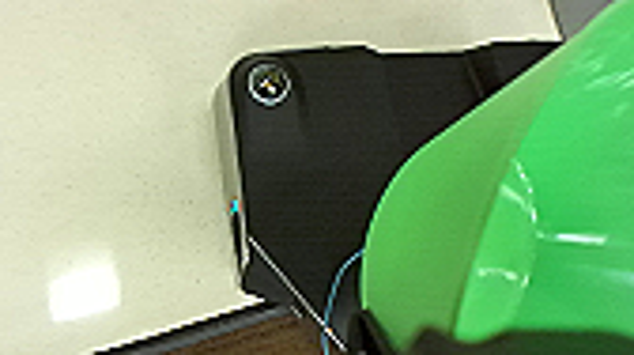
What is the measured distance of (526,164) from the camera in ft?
0.59

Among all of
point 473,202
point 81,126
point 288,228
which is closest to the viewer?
point 473,202

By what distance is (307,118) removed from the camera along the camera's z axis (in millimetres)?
457

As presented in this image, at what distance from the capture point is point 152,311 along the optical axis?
0.68 metres

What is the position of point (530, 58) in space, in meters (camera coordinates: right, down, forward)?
(0.349, -0.195, 0.559)

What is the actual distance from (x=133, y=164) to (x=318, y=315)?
520 millimetres

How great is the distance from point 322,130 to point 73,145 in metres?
0.54

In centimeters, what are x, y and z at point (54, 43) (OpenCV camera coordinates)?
(-53.0, -27.1, 69.0)

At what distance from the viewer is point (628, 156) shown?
0.553 ft

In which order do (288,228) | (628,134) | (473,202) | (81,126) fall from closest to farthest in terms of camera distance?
(473,202), (628,134), (288,228), (81,126)

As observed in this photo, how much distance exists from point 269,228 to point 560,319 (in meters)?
0.30

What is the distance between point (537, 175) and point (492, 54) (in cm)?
45.4

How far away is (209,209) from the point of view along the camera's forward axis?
2.344 feet

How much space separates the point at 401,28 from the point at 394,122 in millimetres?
503

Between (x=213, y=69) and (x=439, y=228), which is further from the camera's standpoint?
(x=213, y=69)

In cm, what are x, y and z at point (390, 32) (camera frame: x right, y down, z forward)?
(18.4, -36.4, 85.5)

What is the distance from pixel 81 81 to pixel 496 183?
2.675 feet

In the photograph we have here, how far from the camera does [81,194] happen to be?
671mm

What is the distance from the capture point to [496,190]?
0.11m

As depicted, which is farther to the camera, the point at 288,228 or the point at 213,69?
the point at 213,69

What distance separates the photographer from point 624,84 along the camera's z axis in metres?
0.16

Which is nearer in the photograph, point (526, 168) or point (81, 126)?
point (526, 168)

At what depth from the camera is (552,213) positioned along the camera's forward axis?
185 millimetres
